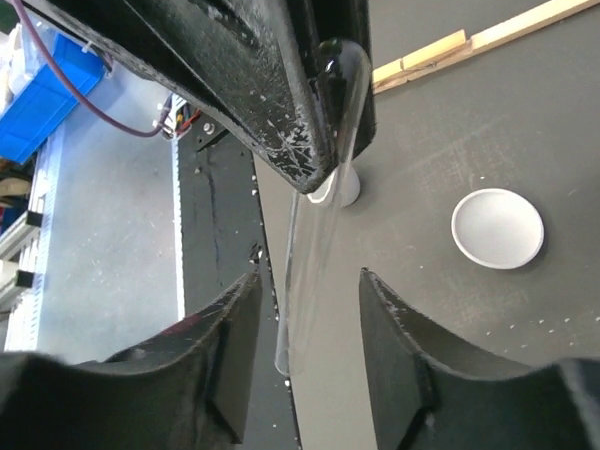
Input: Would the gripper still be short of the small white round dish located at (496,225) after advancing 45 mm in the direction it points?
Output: Yes
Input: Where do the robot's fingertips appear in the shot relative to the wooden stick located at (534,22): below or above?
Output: Below
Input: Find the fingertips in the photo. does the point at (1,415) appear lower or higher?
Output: Lower
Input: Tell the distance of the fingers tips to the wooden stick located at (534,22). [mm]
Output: 249
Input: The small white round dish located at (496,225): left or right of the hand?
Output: right
